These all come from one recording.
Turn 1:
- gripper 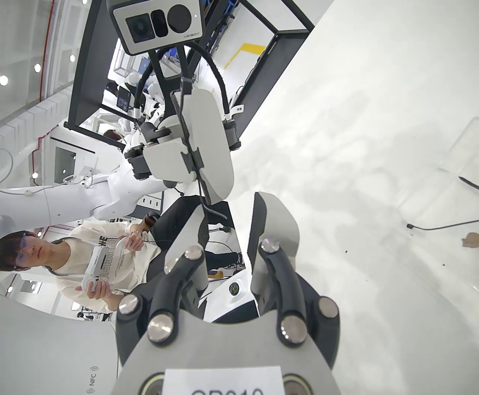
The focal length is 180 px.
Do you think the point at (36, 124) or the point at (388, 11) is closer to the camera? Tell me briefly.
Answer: Looks like the point at (388, 11).
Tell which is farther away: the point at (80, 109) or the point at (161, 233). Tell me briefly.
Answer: The farther one is the point at (161, 233).
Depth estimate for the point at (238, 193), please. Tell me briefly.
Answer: About 40.1 centimetres from the camera.
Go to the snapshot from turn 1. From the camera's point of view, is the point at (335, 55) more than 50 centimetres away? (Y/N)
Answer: N
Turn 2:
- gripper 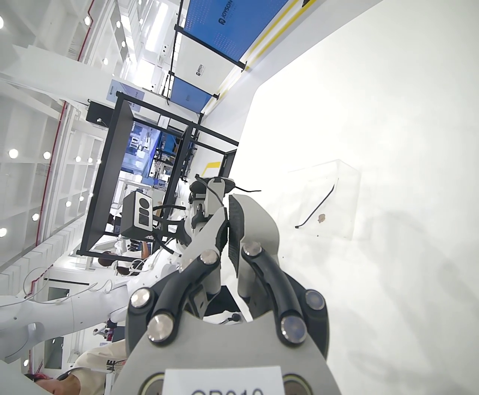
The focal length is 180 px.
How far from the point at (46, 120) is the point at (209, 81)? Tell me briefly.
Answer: Close to 275.8 centimetres.
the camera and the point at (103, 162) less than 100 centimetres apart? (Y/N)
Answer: Y
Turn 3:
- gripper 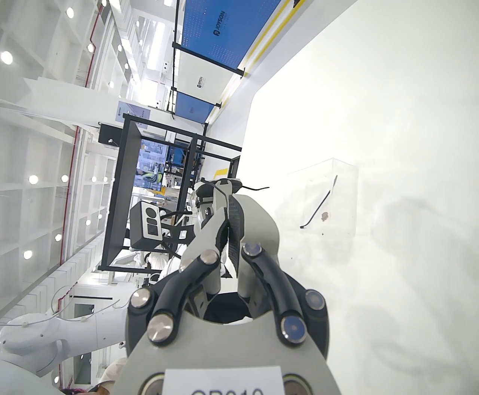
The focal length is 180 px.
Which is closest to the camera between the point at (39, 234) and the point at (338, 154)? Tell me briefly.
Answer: The point at (338, 154) is in front.
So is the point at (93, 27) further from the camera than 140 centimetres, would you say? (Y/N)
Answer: Y
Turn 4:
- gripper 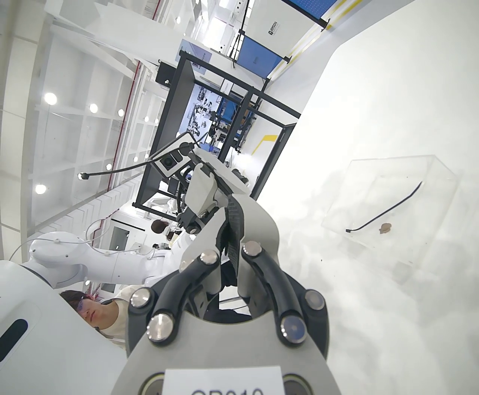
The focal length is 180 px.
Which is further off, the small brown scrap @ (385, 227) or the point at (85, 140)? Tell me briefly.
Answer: The point at (85, 140) lies farther out.
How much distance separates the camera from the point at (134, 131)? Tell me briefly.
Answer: Close to 380.9 centimetres.
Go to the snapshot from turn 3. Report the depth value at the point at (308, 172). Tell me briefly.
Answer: Somewhere near 31.8 centimetres.
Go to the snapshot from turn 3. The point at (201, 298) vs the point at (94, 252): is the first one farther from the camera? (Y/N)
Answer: N
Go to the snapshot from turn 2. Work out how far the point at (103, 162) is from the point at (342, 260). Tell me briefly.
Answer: The distance is about 84.4 centimetres.
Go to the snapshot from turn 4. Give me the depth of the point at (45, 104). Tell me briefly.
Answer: 221.8 centimetres, roughly.
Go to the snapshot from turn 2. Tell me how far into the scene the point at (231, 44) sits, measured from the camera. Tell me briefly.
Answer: The camera is 216.7 centimetres from the point at (231, 44).
